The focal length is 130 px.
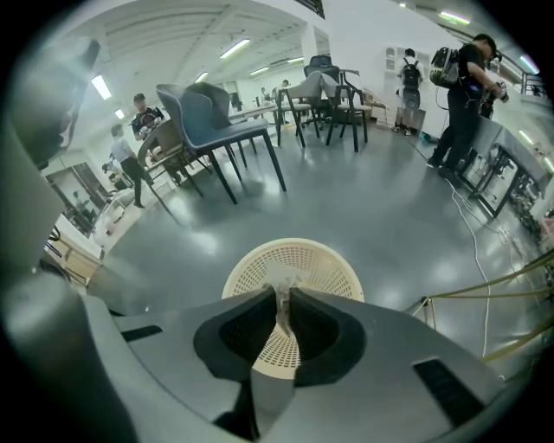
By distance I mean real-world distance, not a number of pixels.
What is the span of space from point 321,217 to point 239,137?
0.609 metres

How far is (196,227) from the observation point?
86.1 cm

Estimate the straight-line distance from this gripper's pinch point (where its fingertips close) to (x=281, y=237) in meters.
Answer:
0.577

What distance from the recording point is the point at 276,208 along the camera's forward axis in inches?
32.82

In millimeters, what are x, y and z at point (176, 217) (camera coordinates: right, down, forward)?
(-932, -51, 1005)

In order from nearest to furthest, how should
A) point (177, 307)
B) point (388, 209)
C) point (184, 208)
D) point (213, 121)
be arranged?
1. point (177, 307)
2. point (388, 209)
3. point (213, 121)
4. point (184, 208)

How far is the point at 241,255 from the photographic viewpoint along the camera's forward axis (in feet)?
2.149

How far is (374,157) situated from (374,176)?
427 millimetres

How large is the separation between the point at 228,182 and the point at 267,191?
476mm

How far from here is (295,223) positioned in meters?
0.726

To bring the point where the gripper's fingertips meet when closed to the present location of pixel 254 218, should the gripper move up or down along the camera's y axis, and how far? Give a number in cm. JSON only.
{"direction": "up", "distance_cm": 8.3}

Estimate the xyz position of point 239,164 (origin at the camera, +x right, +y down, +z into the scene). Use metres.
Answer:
(-0.466, -0.679, 1.413)

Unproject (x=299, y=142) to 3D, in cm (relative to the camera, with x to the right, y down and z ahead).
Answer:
(27.6, -109.8, 160.3)

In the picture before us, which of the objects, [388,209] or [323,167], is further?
[323,167]

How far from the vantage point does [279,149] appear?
5.013ft

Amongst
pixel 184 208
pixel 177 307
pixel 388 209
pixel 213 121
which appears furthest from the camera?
pixel 184 208

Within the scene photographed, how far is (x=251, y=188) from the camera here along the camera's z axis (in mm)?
1037

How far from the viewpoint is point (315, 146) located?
4.692 feet

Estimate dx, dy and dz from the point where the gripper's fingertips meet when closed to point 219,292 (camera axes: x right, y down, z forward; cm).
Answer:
(-27.7, 27.2, 44.1)

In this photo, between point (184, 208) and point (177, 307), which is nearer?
point (177, 307)

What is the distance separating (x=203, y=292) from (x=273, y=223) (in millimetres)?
521

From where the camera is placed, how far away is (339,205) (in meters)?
0.758

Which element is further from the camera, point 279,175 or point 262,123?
point 279,175

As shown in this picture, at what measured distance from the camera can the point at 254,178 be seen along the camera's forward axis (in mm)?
1133

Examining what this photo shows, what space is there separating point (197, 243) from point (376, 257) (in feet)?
3.303

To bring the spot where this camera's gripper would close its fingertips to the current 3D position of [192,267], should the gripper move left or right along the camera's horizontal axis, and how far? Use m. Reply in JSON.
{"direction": "left", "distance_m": 0.492}

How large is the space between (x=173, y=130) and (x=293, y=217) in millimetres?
1455
